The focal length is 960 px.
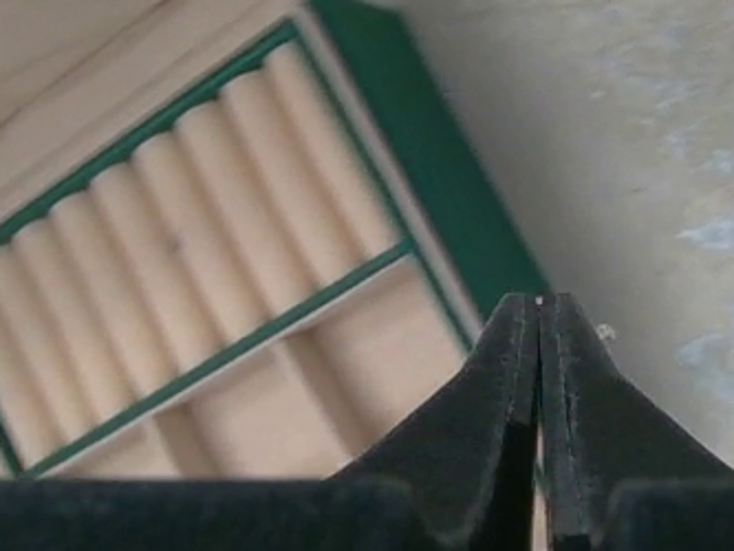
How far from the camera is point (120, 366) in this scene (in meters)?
0.293

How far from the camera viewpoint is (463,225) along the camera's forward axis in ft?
0.845

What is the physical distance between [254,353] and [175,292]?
0.029 m

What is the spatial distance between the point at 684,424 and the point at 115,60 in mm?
193

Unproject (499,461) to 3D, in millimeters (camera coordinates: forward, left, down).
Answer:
(83, -12, 16)

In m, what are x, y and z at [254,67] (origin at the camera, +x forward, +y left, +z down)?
(0.264, 0.029, -0.056)

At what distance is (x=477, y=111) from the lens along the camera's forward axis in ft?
0.968

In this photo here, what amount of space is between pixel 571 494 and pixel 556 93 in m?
0.225

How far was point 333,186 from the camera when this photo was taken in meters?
0.257

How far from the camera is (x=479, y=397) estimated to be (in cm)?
9.9

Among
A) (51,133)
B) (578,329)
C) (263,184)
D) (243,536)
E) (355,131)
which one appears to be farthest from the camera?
(51,133)

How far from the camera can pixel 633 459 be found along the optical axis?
80 mm

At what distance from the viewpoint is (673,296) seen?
10.81 inches

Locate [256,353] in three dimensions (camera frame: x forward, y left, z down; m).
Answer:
(0.274, 0.029, 0.021)

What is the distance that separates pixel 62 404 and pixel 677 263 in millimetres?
185

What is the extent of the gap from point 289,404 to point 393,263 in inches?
2.42

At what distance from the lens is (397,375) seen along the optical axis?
27.1 centimetres

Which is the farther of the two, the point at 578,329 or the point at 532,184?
the point at 532,184

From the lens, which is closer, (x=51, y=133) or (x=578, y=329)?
(x=578, y=329)

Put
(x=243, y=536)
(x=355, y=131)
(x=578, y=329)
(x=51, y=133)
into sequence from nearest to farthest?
(x=243, y=536) < (x=578, y=329) < (x=355, y=131) < (x=51, y=133)

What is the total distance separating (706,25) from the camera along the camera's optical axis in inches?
10.30

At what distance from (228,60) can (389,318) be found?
3.21 inches
